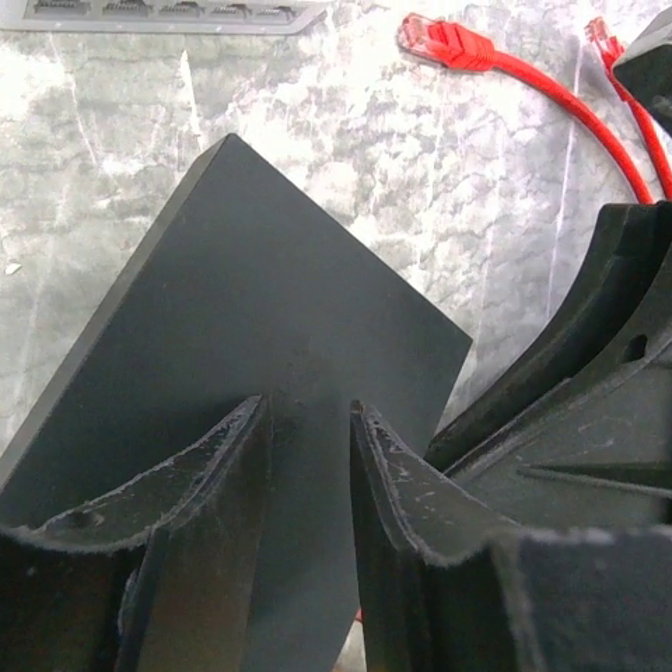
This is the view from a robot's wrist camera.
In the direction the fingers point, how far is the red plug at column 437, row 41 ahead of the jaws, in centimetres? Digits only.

14.4

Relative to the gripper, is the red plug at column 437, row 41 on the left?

no

